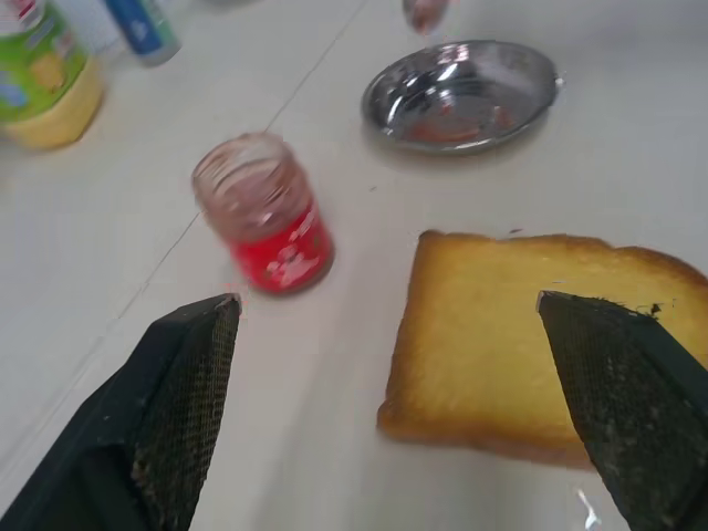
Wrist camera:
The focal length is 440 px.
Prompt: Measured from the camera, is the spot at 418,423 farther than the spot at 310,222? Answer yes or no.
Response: no

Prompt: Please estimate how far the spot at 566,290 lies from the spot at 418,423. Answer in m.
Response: 0.087 metres

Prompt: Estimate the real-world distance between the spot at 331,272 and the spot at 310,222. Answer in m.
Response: About 0.042 metres apart.

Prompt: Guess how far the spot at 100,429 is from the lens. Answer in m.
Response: 0.057 metres from the camera.

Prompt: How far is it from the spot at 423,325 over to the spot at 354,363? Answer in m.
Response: Roughly 0.046 metres.

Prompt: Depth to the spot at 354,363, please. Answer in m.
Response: I'd estimate 0.219 metres.

